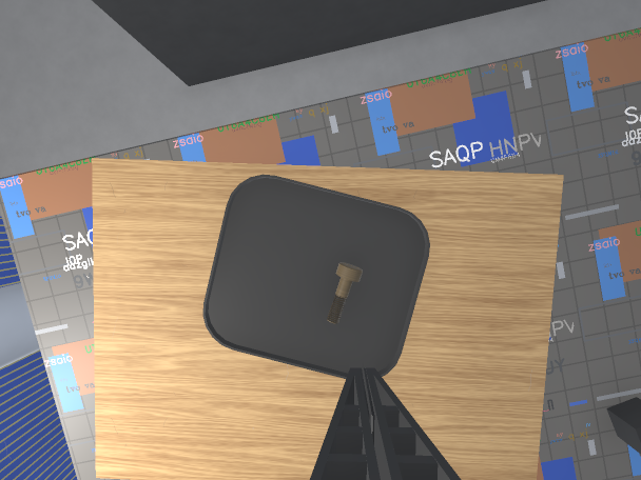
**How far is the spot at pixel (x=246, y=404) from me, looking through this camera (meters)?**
Somewhere near 0.331 m.

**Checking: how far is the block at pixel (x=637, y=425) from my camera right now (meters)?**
0.296 m, roughly.

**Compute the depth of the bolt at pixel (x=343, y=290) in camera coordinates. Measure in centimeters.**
Depth: 29.8 cm.

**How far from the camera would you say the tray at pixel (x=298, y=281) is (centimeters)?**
Close to 31.6 cm.

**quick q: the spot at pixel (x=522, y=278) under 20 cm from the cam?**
No.

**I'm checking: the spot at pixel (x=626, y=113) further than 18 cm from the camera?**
Yes.

